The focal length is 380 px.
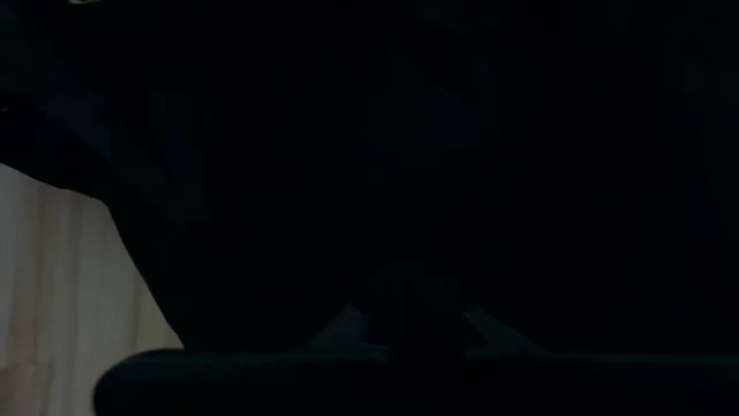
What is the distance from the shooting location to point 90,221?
0.618ft

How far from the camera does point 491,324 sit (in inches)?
2.64

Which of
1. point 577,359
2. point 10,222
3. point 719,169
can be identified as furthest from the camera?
point 10,222

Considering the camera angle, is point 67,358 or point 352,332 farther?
point 67,358

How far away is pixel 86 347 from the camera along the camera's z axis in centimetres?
17.3

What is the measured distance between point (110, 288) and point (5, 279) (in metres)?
0.055

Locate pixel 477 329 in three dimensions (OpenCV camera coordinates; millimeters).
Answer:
(18, 20, 65)

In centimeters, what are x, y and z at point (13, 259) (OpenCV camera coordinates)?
(-18.0, 2.4, 18.5)

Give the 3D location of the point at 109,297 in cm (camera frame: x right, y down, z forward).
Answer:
(-12.7, 4.1, 17.8)

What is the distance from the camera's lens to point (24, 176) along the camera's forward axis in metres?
0.196

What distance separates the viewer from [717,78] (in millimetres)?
165

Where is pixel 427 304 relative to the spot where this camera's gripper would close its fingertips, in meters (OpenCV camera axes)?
(0.001, 0.000, -0.033)

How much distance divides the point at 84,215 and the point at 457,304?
201 millimetres

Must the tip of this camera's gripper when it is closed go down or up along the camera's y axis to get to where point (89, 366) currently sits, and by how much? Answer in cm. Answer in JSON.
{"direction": "down", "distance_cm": 5.2}

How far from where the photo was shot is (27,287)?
18.2 cm

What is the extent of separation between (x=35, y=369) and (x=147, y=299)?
5.8 centimetres

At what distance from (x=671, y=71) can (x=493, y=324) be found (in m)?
0.176

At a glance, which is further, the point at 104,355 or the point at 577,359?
the point at 104,355

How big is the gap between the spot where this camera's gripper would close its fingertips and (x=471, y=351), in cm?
5.2

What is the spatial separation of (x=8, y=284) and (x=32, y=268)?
0.013 m

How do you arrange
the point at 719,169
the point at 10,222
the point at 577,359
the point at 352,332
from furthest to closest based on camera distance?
the point at 10,222
the point at 719,169
the point at 352,332
the point at 577,359

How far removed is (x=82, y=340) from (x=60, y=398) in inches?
1.00

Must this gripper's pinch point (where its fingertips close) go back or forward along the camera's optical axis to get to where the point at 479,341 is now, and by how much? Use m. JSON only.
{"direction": "back", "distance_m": 0.049}

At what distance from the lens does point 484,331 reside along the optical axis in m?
0.064

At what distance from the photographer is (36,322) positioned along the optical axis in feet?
0.581

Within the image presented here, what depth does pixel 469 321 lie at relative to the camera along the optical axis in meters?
0.067
